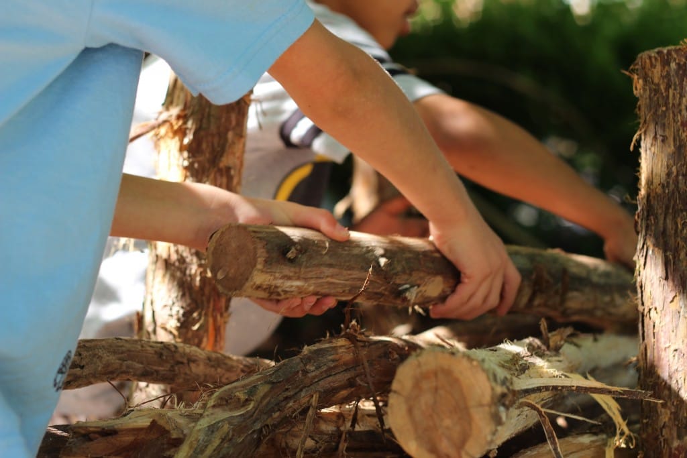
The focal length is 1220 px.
**Which is closer to the camera if you compare the point at (668, 139) and the point at (219, 152)?**
the point at (668, 139)

**Checking: how far is the log at (410, 273) from my camera right now?**
1.39 m

**What's the camera's distance to the point at (38, 117)?**
1.09 m

**What distance is there between the point at (503, 325) and the log at (410, 273)?**
0.41 m

**Let me know the depth of the point at (503, 325).**
1.76 m

**The point at (38, 117) to the point at (219, 152), how far?**
0.52 m

